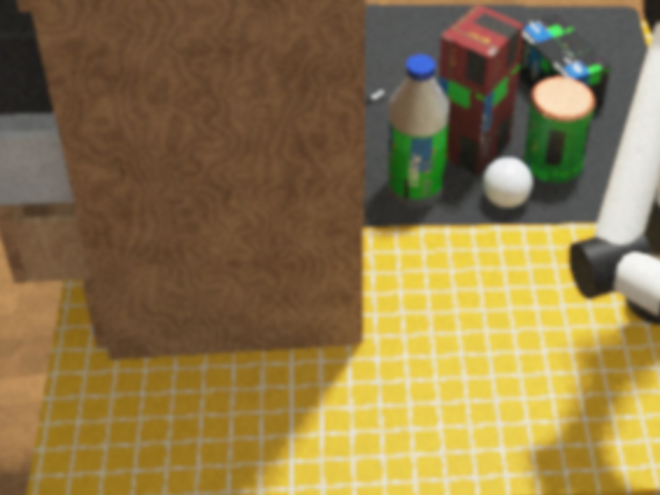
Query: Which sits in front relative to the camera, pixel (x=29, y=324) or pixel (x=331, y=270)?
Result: Closer: pixel (x=331, y=270)
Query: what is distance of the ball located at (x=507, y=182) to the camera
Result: It's 1.4 meters away.
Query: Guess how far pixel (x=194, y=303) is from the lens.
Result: 1.3 meters from the camera.
